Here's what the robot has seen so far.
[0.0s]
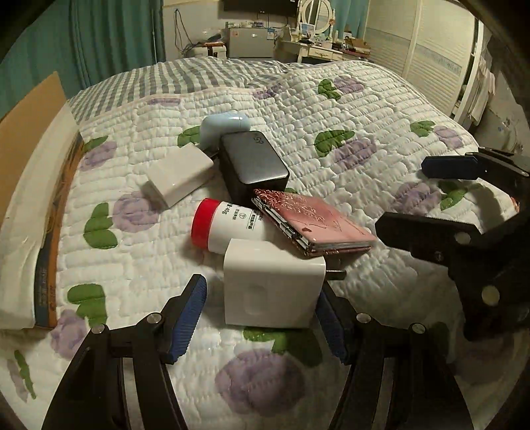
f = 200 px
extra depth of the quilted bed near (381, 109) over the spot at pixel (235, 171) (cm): 3.7
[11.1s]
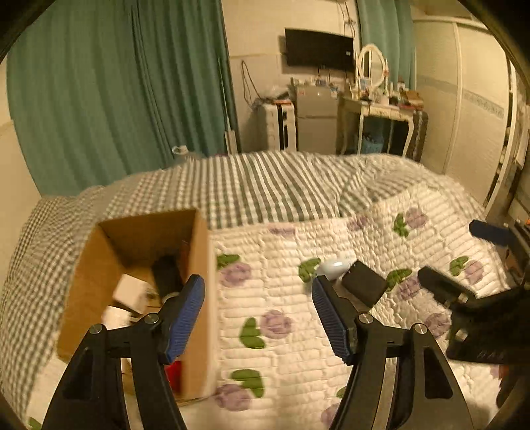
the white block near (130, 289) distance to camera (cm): 25.5
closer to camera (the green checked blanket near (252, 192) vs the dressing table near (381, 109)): green checked blanket
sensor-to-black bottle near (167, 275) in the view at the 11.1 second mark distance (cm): 29.1
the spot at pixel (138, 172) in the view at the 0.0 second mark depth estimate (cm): 16.7
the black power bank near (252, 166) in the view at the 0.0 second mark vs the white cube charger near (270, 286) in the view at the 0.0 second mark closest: white cube charger
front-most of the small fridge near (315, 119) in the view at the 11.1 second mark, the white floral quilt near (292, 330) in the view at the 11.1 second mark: white floral quilt
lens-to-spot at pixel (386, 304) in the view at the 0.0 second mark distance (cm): 9.3
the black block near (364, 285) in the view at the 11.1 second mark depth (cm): 25.0
